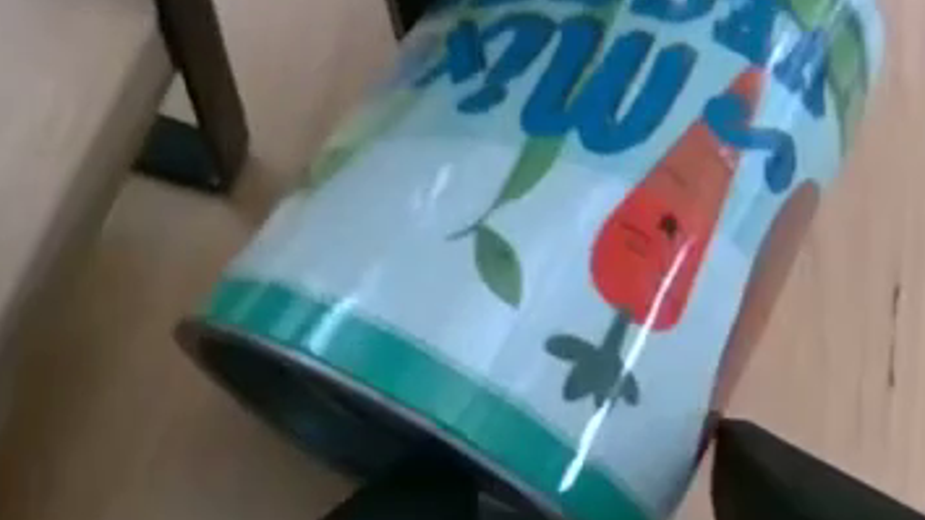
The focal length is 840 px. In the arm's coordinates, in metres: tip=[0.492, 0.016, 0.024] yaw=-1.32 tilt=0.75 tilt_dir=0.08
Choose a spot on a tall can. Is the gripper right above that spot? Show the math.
Tall can: at (482, 296)
Spot straight below the gripper: (597, 472)
Offset right in the picture ≈ -0.019 m
Offset up in the picture ≈ 0.010 m
Picture right, in the arm's axes = (cos(yaw), sin(yaw)) = (cos(-1.32), sin(-1.32)) = (0.248, -0.969)
Picture up, in the arm's axes = (-sin(yaw), cos(yaw)) = (0.969, 0.248)
Move = offset right · picture right + offset up · picture up = -0.019 · (0.248, -0.969) + 0.010 · (0.969, 0.248) = (0.005, 0.021) m
Target = tip + move = (0.492, 0.016) + (0.005, 0.021) = (0.497, 0.037) m
Distance to move = √(0.005² + 0.021²) = 0.022 m
Lined up (within 0.02 m)? 0.022 ≥ 0.02, so no
